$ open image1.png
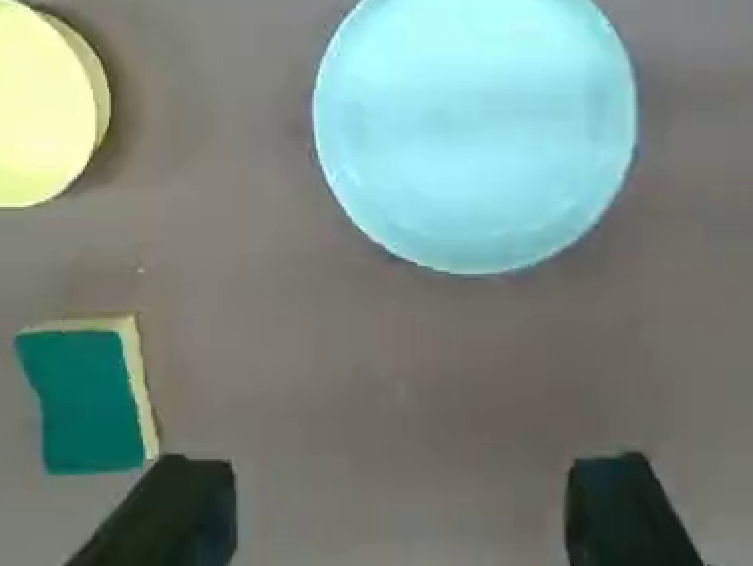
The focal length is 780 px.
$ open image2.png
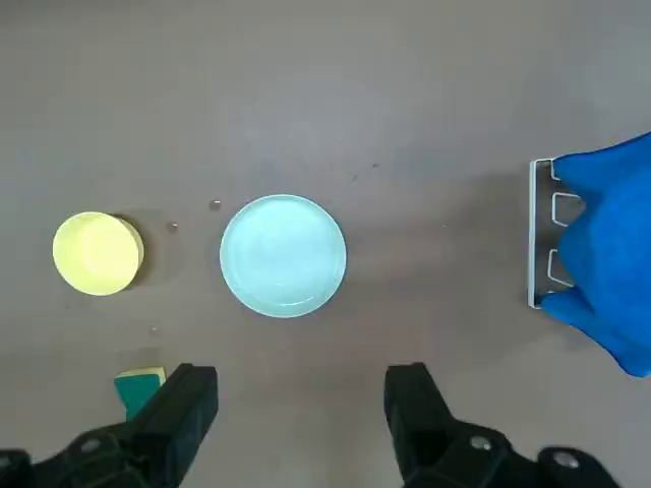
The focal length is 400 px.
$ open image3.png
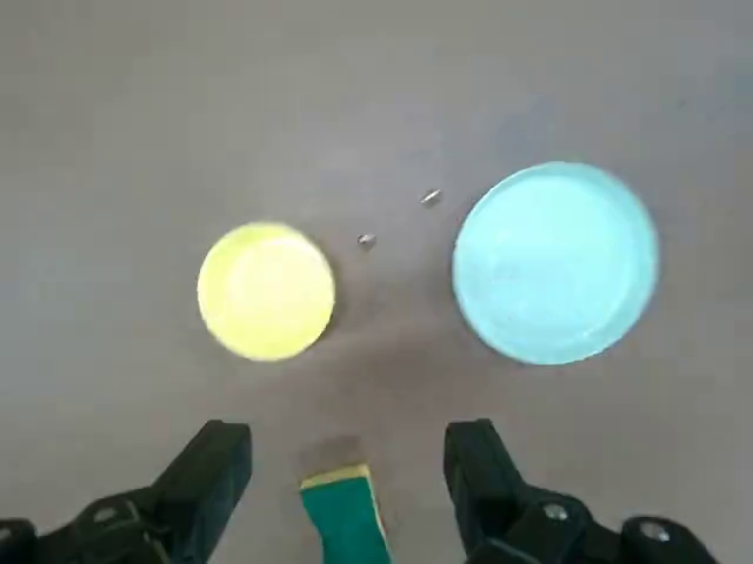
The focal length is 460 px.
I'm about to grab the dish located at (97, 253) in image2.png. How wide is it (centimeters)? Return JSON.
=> {"answer_cm": 12.2}
